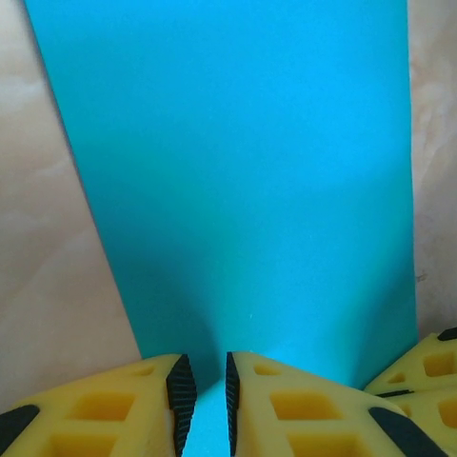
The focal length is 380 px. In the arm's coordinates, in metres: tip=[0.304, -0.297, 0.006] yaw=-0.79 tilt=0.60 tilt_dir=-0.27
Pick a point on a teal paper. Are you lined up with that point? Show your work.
Teal paper: pixel (238, 129)
Spot straight below the gripper: (201, 367)
Offset right in the image ≈ 0.009 m
Offset up in the image ≈ 0.059 m
Image right, in the arm's axes = (cos(yaw), sin(yaw)) = (cos(-0.79), sin(-0.79)) = (0.704, -0.710)
Image up, in the arm's axes = (-sin(yaw), cos(yaw)) = (0.710, 0.704)
Move = offset right × image right + offset up × image up = 0.009 × (0.704, -0.710) + 0.059 × (0.710, 0.704) = (0.048, 0.035) m
Goal = tip + move = (0.304, -0.297) + (0.048, 0.035) = (0.352, -0.262) m
Length of the move = √(0.048² + 0.035²) = 0.059 m
Lined up (within 0.02 m)? 0.059 ≥ 0.02, so no
